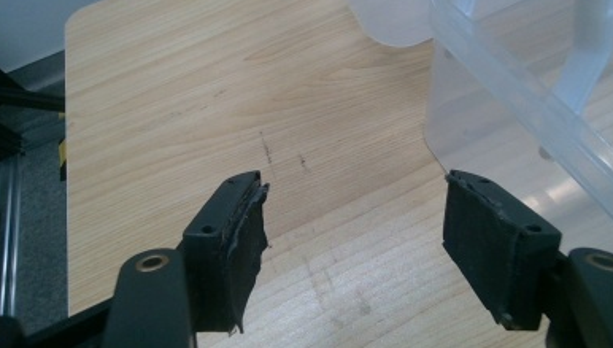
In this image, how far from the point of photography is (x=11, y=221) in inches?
42.80

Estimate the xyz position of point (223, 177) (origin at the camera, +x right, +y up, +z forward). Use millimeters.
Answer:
(-58, -2, 244)

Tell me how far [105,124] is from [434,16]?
0.267 metres

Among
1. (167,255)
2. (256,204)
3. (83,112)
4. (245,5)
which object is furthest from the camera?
(245,5)

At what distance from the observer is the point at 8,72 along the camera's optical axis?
1.328 m

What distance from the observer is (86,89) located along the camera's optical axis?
1.046ft

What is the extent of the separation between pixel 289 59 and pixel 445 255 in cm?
19.4

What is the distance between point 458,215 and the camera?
0.309 ft

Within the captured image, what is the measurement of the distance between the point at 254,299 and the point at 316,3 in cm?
25.9

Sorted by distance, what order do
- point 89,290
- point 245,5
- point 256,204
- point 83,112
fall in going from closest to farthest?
1. point 256,204
2. point 89,290
3. point 83,112
4. point 245,5

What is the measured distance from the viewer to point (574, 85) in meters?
0.104

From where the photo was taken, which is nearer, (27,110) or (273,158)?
(273,158)

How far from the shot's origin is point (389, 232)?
201 mm

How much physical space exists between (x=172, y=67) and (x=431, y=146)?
0.765ft

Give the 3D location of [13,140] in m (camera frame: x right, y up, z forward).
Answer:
(-0.994, 0.113, 1.202)

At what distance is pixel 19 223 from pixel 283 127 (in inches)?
47.43

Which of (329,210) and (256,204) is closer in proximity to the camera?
(256,204)

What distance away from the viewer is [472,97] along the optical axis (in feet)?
0.519

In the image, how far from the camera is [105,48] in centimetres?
34.4

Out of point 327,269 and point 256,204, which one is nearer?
point 256,204

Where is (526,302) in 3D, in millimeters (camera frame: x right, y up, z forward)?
(47, -28, 72)

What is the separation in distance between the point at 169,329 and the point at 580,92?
0.128 m

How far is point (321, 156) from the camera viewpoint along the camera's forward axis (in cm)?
23.6
